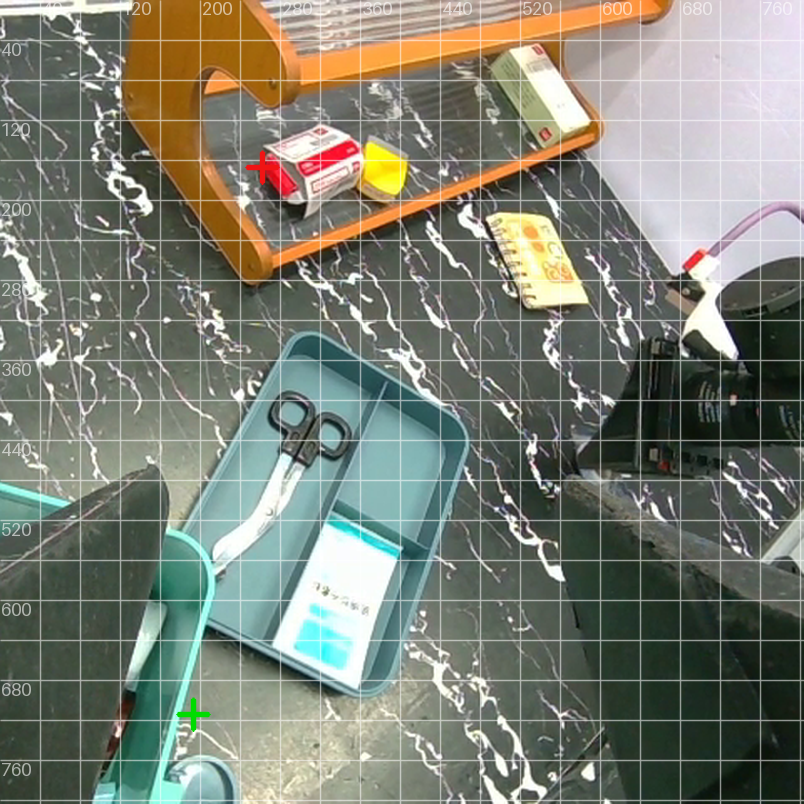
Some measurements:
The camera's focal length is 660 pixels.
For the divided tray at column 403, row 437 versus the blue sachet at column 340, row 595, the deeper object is the divided tray.
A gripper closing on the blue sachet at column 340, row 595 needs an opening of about 2.3 inches.
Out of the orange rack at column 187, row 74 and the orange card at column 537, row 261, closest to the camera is the orange rack.
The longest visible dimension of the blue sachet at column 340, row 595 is 3.8 inches.
